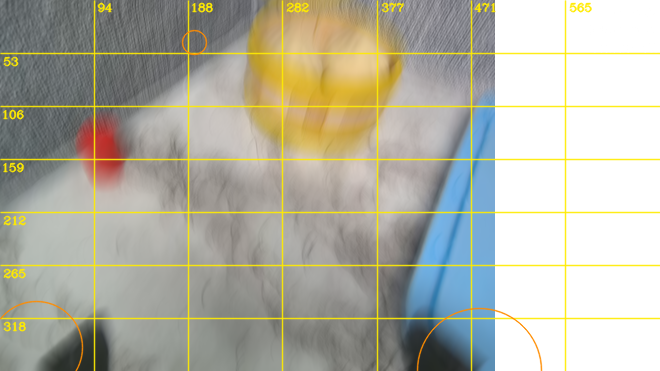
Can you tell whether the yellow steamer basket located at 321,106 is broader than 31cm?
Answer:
No
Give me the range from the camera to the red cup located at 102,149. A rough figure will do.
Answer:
The camera is 24cm from the red cup located at 102,149.
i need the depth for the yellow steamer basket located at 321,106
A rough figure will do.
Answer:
That's 28cm.
